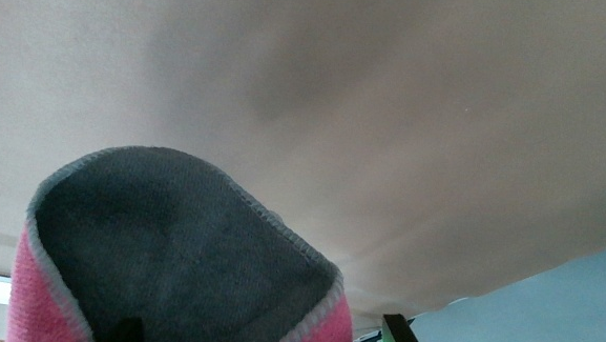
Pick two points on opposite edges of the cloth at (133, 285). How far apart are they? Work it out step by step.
Physical size ≈ 12.5 cm
Endpoints: (13, 285), (341, 285)
Size in pixels = 341 − 13 = 328 px
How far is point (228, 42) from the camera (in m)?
0.33
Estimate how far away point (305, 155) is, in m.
0.45
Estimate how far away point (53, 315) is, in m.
0.14
